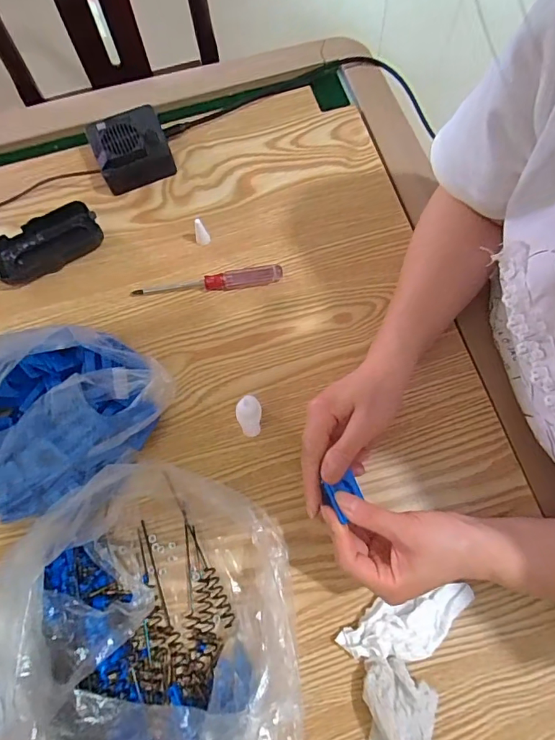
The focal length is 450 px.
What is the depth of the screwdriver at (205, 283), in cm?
45.2
